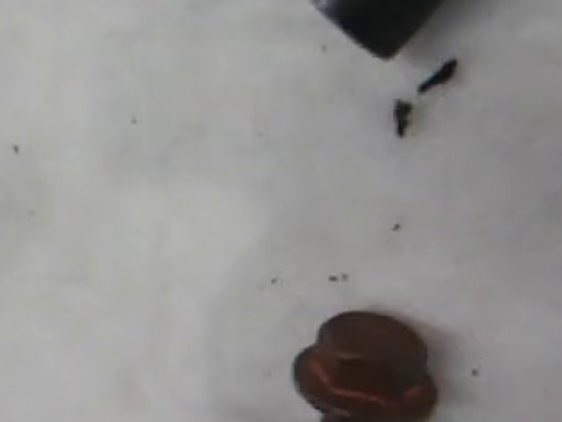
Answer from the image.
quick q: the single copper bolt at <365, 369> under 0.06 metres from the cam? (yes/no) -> no
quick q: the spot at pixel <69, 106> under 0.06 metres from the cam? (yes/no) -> no
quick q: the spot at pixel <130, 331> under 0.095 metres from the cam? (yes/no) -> no
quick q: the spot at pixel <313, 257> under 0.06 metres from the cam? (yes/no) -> no
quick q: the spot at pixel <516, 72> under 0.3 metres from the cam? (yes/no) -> yes
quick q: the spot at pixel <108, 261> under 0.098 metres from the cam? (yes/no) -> no
